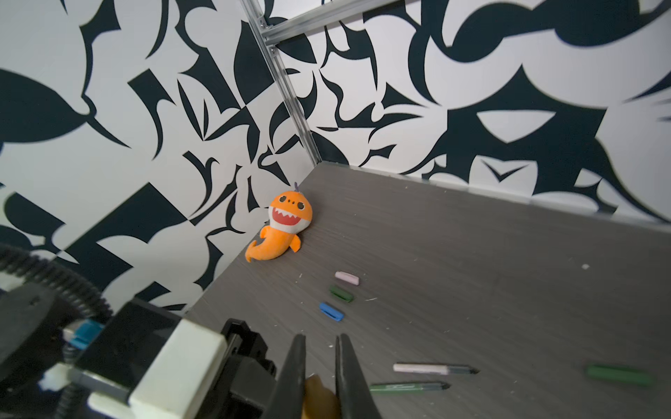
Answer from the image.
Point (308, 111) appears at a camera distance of 79.9 centimeters.
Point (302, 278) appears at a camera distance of 58.5 centimeters.
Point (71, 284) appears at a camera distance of 11.0 centimeters.
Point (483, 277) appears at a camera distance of 43.4 centimeters.
